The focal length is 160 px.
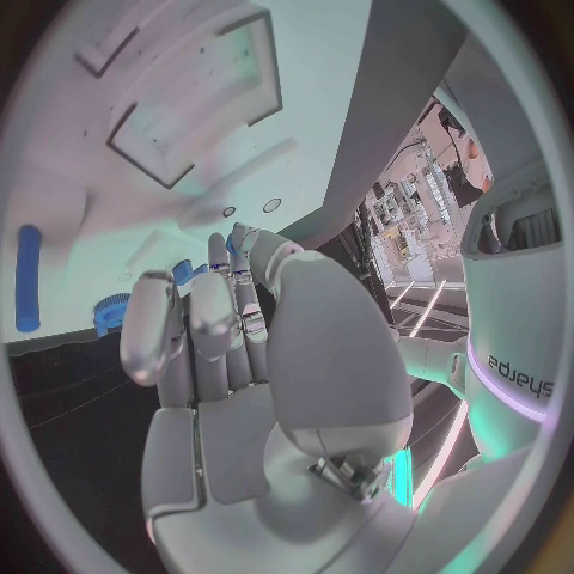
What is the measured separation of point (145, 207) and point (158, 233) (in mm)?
31

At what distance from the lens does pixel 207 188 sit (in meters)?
0.104

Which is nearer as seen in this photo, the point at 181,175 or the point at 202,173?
the point at 181,175

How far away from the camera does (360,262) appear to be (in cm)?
67.8

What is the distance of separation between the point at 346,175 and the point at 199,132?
8.30 inches

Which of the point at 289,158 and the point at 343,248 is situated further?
the point at 343,248

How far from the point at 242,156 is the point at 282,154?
3.6 centimetres

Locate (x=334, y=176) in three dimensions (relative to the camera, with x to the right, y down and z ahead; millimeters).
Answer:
(71, -117, 191)

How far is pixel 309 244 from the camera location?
51.0 cm

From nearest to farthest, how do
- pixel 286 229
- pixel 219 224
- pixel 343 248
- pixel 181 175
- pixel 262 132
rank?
1. pixel 181 175
2. pixel 262 132
3. pixel 219 224
4. pixel 286 229
5. pixel 343 248

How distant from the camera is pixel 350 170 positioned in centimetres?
19.5

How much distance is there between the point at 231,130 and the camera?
61 millimetres

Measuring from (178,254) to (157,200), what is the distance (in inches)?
2.90

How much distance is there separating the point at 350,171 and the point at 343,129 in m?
0.095

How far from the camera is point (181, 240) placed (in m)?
0.138

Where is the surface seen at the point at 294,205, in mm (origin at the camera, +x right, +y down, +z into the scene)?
(19, -88, 210)

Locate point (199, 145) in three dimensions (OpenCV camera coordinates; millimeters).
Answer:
(-38, -52, 58)

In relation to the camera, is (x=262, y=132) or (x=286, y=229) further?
(x=286, y=229)

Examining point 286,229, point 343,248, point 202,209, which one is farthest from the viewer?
point 343,248

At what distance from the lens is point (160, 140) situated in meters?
0.045

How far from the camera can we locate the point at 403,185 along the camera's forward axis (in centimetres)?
233.4

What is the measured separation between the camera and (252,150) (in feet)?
0.315

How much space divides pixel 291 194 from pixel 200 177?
0.368 ft
